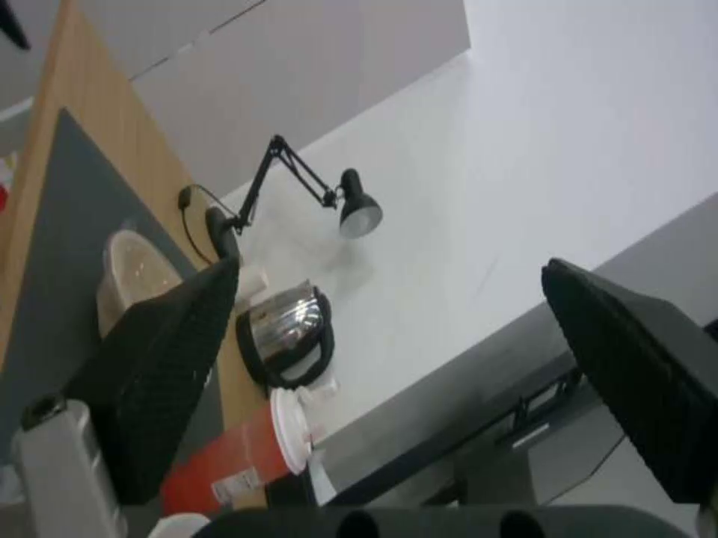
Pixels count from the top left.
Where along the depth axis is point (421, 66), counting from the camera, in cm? 143.7 centimetres
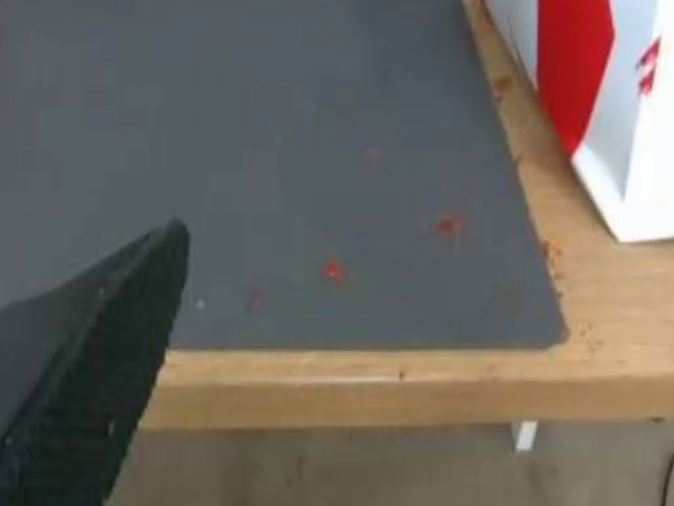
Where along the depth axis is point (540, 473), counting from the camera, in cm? 124.0 centimetres
